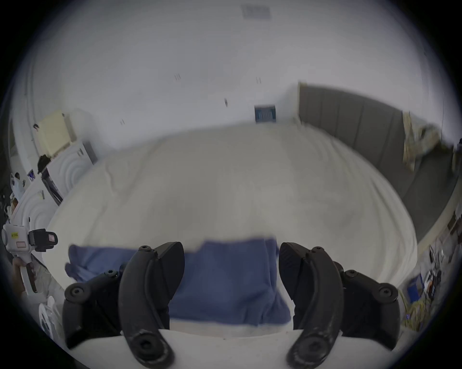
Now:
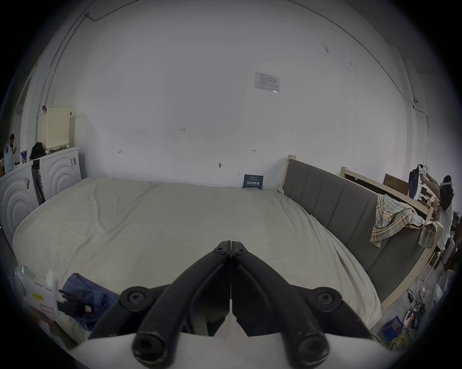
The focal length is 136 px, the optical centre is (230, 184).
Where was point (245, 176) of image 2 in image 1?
[255, 107]
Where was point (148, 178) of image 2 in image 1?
[156, 136]
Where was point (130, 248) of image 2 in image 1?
[143, 199]
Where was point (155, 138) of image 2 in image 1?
[152, 95]
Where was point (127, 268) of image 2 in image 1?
[141, 220]
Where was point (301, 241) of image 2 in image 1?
[327, 162]
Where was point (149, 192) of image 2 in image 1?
[158, 146]
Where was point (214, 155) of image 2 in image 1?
[217, 93]
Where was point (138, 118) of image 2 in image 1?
[129, 84]
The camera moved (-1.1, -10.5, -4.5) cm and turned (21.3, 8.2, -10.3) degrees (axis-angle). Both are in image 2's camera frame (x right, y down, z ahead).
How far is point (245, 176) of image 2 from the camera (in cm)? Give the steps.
In image 1: (255, 107)
Lens distortion: too large to triangulate
Depth ≈ 120.9 cm
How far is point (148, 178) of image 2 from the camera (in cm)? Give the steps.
In image 1: (156, 136)
Lens distortion: too large to triangulate
Depth ≈ 111.9 cm
